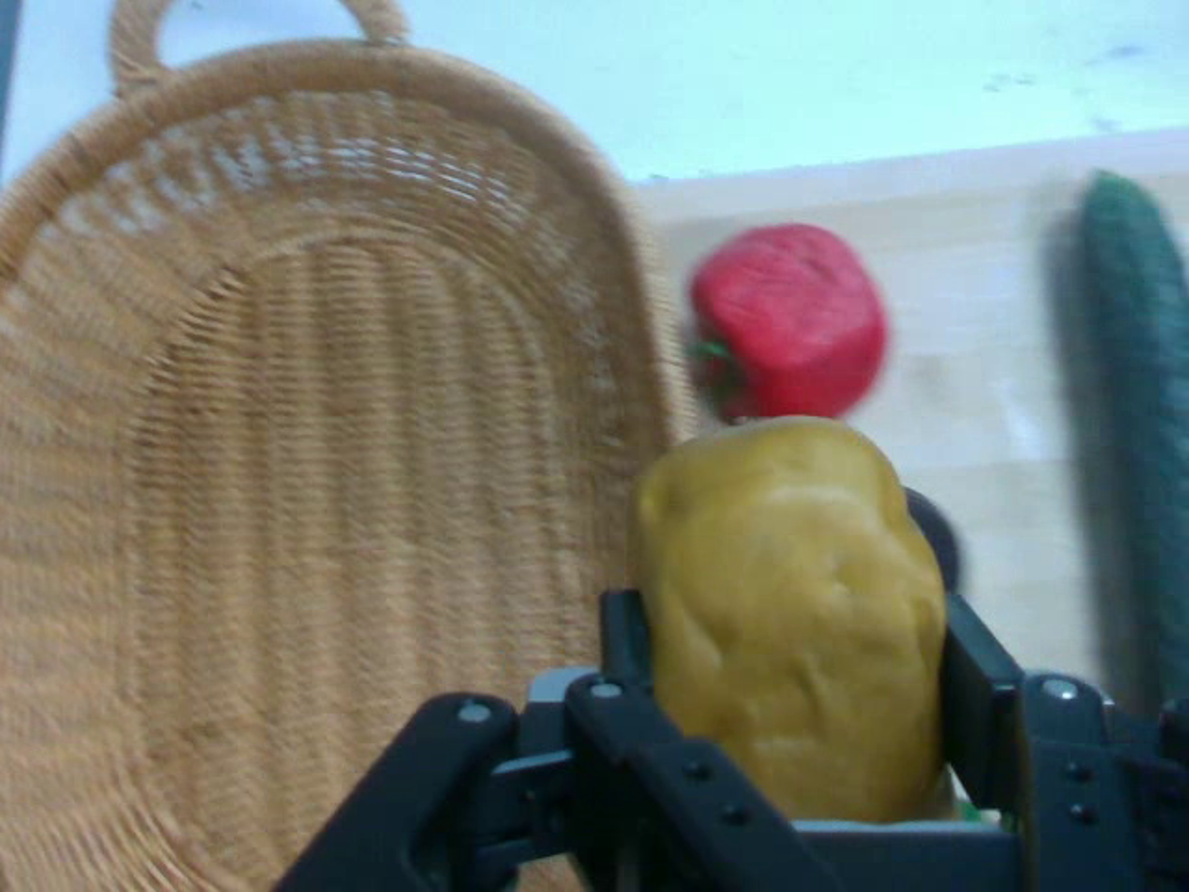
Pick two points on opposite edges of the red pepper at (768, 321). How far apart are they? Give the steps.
Real span: about 6.7 cm
Edges: (696, 324), (887, 318)
Span in pixels = sqrt((887 - 696)^2 + (324 - 318)^2) = 191 px
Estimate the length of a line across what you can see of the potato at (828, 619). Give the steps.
Real span: about 4.2 cm
Edges: (650, 623), (945, 618)
Span in pixels = sqrt((945 - 650)^2 + (623 - 618)^2) = 295 px
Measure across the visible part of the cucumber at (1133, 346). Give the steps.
Real span: about 16.8 cm
Edges: (1133, 181), (1133, 612)
Span in pixels = 612 - 181 = 431 px
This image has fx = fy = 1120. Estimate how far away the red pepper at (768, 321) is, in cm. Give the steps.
Depth = focal length * real span / span in pixels = 1120 * 6.7 / 191 = 39.3 cm
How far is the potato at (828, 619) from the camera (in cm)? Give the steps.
Depth = focal length * real span / span in pixels = 1120 * 4.2 / 295 = 15.9 cm
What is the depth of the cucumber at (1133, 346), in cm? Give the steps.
Depth = focal length * real span / span in pixels = 1120 * 16.8 / 431 = 43.7 cm
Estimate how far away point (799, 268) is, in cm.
40.0
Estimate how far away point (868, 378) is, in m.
0.408
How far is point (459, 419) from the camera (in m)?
0.449
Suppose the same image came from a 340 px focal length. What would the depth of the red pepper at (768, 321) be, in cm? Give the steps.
Depth = focal length * real span / span in pixels = 340 * 6.7 / 191 = 11.9 cm
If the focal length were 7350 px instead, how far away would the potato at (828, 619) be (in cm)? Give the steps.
Depth = focal length * real span / span in pixels = 7350 * 4.2 / 295 = 104.6 cm
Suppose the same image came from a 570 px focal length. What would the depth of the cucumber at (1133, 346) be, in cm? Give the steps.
Depth = focal length * real span / span in pixels = 570 * 16.8 / 431 = 22.2 cm
